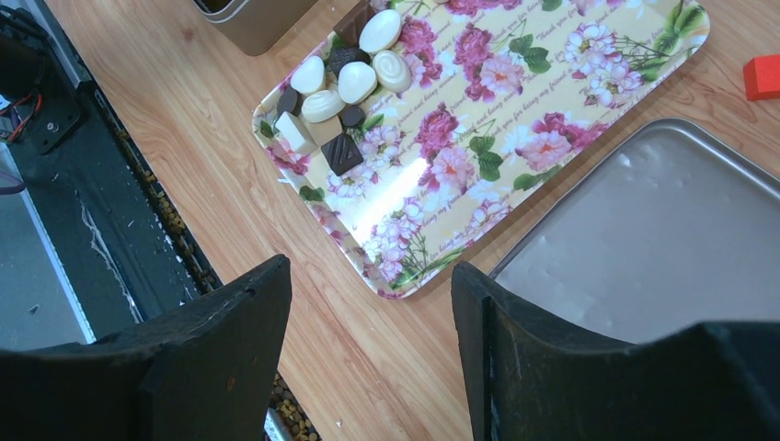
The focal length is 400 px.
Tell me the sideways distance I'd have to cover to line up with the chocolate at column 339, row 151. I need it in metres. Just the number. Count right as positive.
-0.031
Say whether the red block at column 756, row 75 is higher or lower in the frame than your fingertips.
higher
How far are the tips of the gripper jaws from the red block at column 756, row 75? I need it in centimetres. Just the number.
28.4
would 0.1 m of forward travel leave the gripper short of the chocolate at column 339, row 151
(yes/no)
yes
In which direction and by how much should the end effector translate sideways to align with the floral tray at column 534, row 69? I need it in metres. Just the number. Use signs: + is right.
+0.118
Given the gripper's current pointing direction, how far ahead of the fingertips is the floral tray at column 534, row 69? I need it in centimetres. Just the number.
19.5
